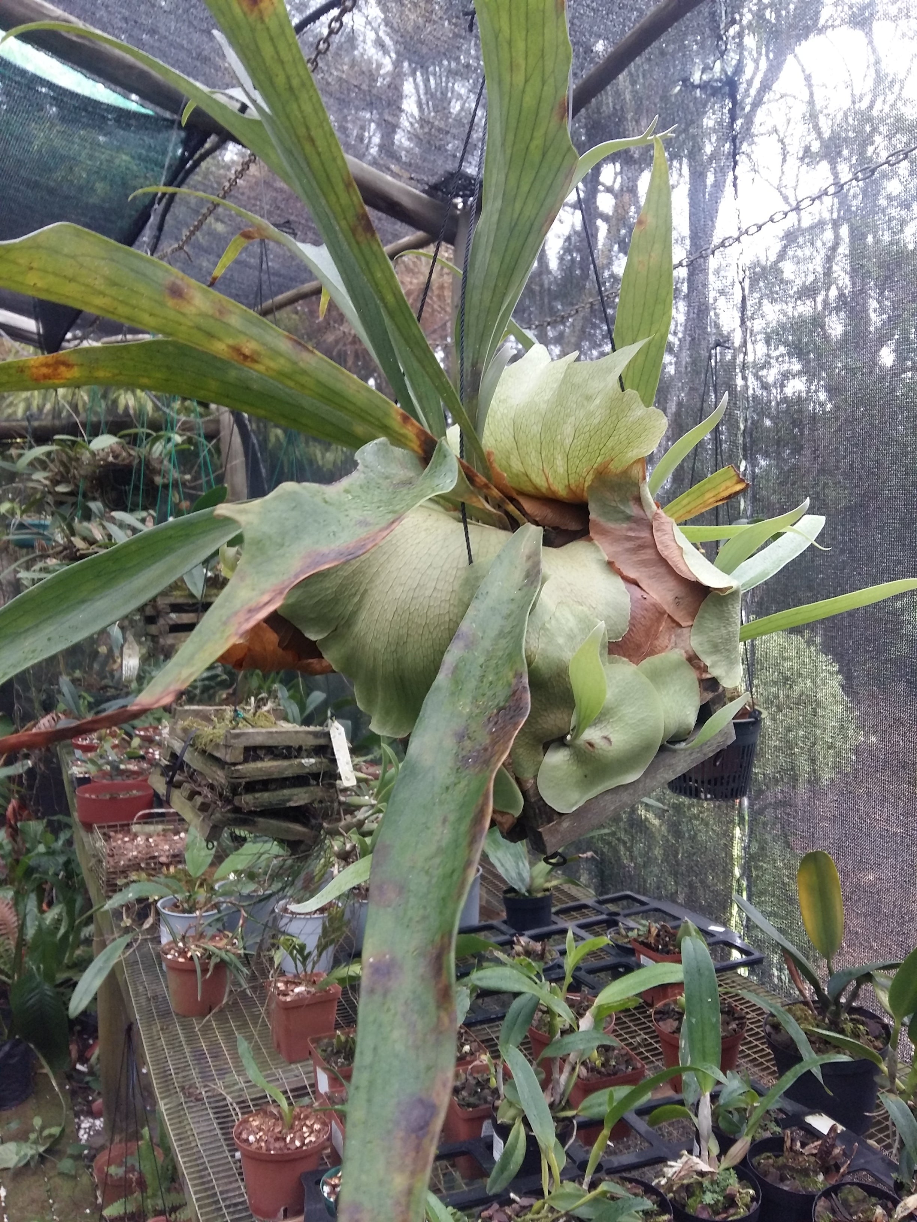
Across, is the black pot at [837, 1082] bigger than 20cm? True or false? False.
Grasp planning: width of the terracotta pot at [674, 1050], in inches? My estimate is 4.7in.
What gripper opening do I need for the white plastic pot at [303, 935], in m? My estimate is 0.109m.
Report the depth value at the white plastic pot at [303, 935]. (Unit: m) It's roughly 2.010m from the lens.
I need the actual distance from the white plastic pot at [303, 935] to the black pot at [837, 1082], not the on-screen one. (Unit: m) About 1.010m apart.
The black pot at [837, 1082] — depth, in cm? The depth is 135.3cm.
